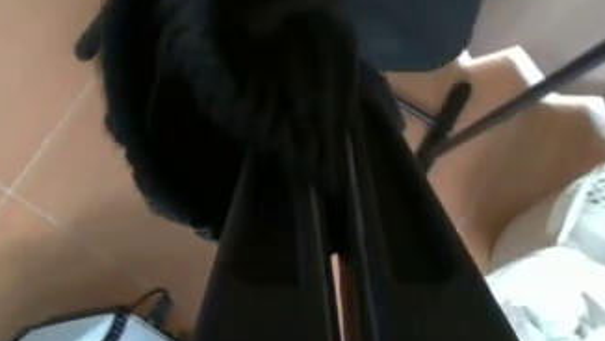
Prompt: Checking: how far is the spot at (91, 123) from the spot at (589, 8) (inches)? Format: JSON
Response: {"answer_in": 39.7}

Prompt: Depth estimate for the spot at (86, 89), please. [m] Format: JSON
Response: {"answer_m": 1.277}

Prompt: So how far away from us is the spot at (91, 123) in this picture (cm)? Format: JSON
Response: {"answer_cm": 126.4}

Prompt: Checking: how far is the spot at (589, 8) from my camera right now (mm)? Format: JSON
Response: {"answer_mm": 1124}

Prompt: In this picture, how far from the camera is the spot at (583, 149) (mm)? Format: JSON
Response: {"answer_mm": 1396}

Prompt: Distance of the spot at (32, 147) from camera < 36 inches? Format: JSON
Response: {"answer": false}

